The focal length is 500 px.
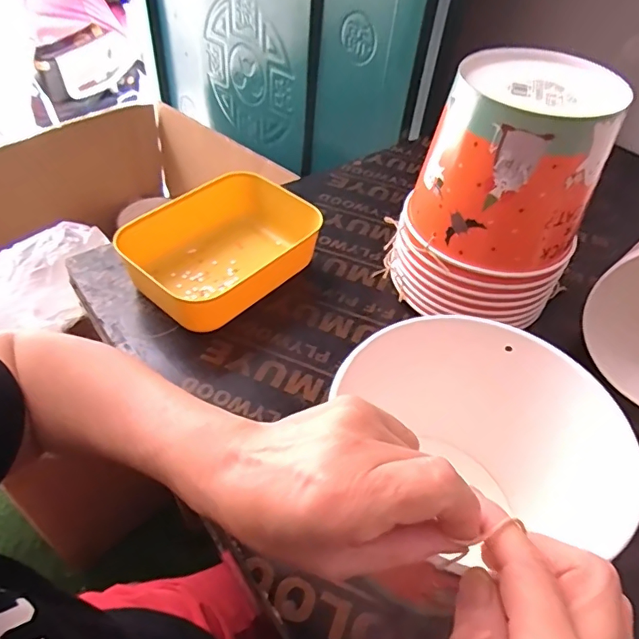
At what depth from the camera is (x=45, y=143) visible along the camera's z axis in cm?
103.8

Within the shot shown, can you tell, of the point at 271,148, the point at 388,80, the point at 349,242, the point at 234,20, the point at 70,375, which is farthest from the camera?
the point at 271,148

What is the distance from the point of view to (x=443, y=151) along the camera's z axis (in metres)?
0.442

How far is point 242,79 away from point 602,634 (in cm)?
103.0

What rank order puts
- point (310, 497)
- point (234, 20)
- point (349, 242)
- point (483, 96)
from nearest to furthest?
point (310, 497)
point (483, 96)
point (349, 242)
point (234, 20)

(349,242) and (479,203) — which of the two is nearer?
(479,203)

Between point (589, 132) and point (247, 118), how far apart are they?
0.782 m

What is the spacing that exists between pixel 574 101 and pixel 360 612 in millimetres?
411

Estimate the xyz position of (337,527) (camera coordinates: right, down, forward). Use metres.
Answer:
(0.006, 0.077, 0.182)

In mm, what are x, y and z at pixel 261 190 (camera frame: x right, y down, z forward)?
(-69, -148, 581)

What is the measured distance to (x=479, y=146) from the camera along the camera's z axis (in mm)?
400

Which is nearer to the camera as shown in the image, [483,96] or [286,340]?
[483,96]

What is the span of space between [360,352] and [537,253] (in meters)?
0.224

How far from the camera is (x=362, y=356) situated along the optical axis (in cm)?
30.7

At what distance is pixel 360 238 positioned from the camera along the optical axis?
604mm

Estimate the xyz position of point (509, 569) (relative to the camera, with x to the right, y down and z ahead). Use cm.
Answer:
(7.4, 9.9, 19.7)

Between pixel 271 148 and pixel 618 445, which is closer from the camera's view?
pixel 618 445

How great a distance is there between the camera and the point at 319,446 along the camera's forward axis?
20.2 centimetres

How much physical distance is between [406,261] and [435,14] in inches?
14.83

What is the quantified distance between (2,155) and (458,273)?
986 mm

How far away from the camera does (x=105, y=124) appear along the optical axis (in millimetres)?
1083

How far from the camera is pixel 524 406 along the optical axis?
0.341 m

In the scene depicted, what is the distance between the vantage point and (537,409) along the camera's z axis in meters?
0.340
